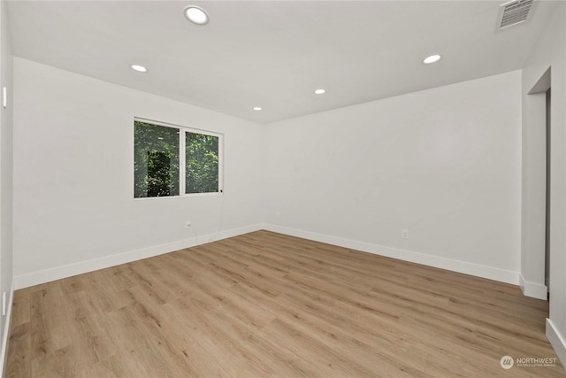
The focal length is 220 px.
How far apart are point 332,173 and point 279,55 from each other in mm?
2394

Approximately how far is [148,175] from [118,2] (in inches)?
94.3

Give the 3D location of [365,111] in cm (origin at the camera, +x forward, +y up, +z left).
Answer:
(375, 131, -141)

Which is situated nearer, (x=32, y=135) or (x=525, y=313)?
(x=525, y=313)

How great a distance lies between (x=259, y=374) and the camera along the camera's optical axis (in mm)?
1388

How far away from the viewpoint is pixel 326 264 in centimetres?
320

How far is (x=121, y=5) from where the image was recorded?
1.66 m

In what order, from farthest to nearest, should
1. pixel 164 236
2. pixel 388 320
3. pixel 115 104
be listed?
pixel 164 236 > pixel 115 104 > pixel 388 320

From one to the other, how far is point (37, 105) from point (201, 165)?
218 centimetres

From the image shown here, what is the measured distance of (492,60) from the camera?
2.38 metres

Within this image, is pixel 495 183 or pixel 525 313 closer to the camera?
pixel 525 313

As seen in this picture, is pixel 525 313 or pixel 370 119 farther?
pixel 370 119

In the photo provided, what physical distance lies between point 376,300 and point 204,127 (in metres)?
3.82

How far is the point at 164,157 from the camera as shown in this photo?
3.70 meters

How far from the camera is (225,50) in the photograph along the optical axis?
7.29 feet

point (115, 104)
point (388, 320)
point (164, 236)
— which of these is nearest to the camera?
point (388, 320)

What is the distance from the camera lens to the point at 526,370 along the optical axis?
144cm

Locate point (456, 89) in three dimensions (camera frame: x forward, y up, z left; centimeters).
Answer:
(296, 133, -233)

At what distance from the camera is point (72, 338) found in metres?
1.68

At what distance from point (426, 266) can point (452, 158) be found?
1.56m

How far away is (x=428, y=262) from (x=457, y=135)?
1.81 metres

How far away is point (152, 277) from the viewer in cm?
272

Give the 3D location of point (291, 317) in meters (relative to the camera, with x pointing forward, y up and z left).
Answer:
(1.96, -1.14, -0.07)
